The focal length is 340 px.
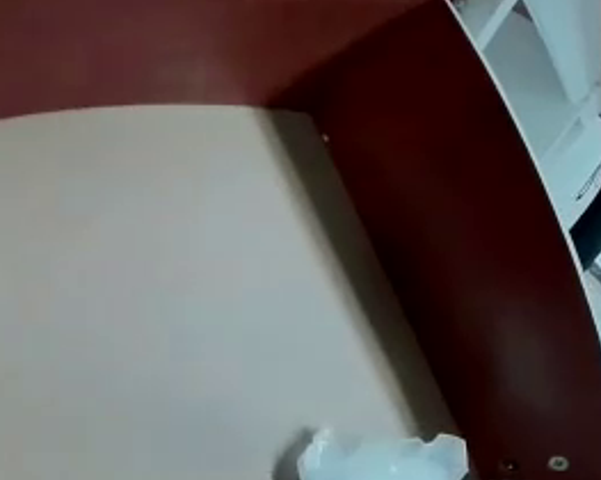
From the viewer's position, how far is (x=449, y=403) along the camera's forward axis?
0.593 ft

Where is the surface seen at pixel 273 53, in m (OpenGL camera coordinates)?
(-0.015, 0.083, -0.156)

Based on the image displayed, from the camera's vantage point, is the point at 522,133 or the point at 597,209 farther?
the point at 597,209

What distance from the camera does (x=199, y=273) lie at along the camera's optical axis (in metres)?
0.135

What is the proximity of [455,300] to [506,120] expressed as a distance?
3.69 inches

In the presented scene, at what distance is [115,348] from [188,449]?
0.131 ft

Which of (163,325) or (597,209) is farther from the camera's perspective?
(597,209)

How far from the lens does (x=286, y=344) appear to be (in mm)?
142

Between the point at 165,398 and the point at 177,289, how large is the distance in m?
0.039

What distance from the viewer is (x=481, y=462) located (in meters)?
0.170

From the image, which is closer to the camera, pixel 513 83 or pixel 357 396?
pixel 357 396

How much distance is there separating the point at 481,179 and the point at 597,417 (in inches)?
5.35

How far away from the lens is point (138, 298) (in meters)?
0.117

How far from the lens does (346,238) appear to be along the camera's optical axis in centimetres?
19.0

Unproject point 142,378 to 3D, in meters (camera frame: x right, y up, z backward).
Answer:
(-0.052, -0.042, -0.105)

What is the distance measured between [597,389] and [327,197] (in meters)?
0.175

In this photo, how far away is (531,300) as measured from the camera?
138mm

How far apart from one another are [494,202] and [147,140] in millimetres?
152

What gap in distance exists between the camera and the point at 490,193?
0.146 meters

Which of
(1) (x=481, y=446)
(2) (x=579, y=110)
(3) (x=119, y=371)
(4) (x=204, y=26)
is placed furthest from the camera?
(2) (x=579, y=110)

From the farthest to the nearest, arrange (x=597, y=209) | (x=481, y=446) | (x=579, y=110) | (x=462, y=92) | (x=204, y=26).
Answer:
(x=597, y=209) → (x=579, y=110) → (x=481, y=446) → (x=462, y=92) → (x=204, y=26)

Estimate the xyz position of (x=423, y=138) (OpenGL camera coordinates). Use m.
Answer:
(0.059, 0.052, -0.165)

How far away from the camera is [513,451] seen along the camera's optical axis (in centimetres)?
15.3
